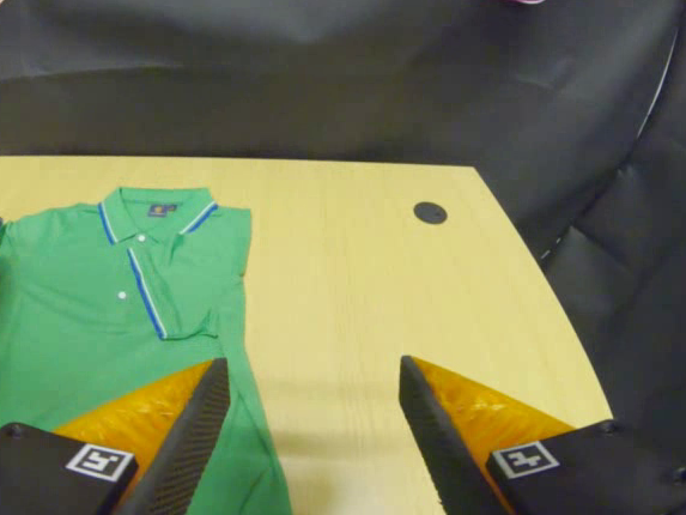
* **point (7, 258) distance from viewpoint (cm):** 39.0
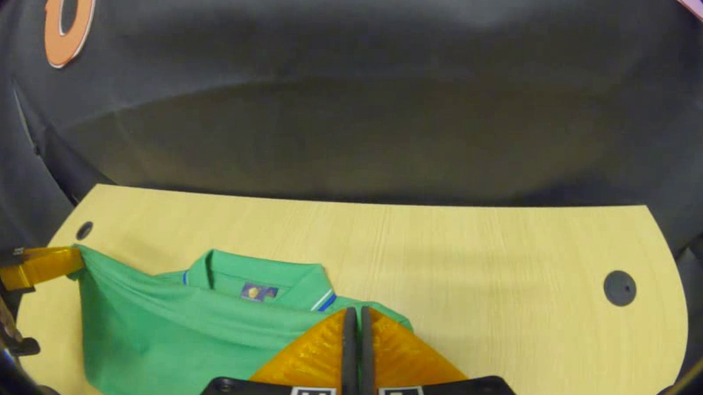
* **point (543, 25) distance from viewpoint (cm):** 15.6
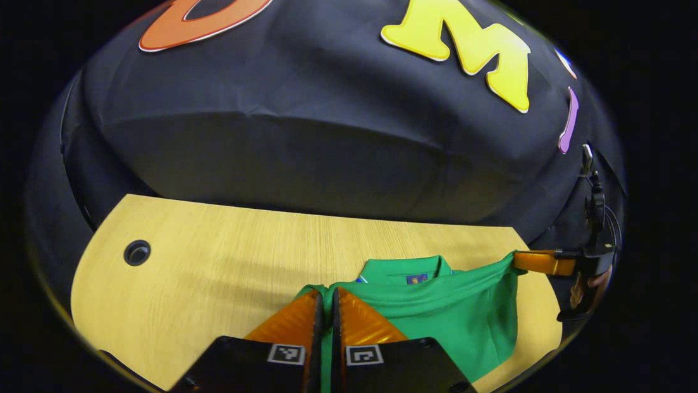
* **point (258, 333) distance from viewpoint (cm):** 7.1
